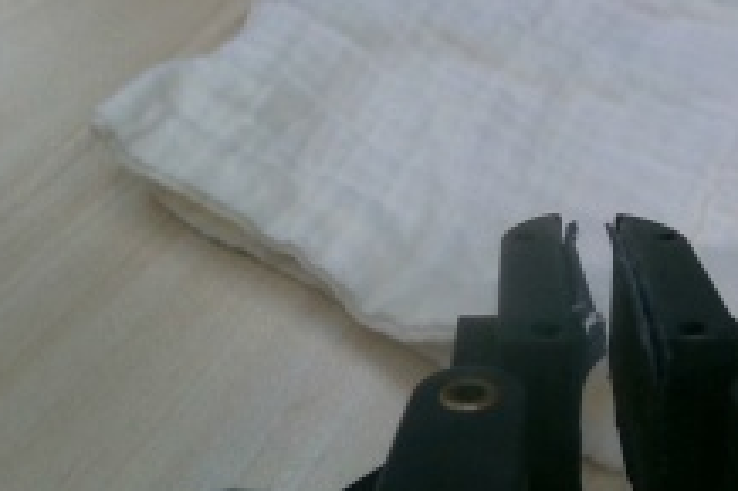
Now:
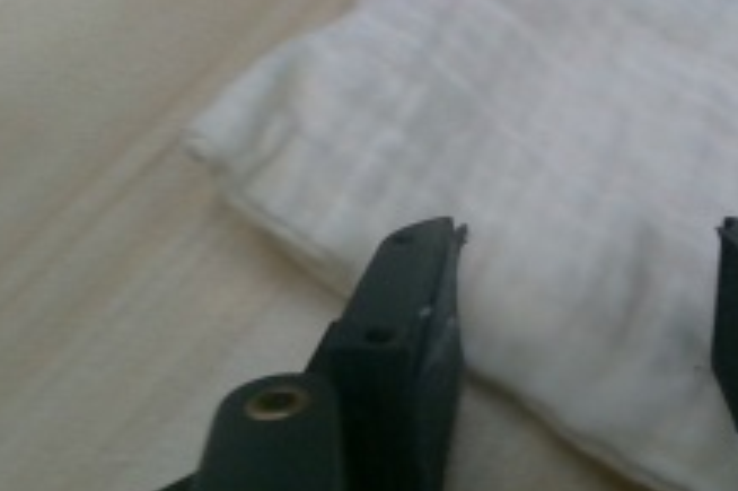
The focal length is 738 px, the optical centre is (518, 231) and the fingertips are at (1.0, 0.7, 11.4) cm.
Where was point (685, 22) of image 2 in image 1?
[486, 45]
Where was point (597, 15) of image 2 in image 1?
[416, 39]
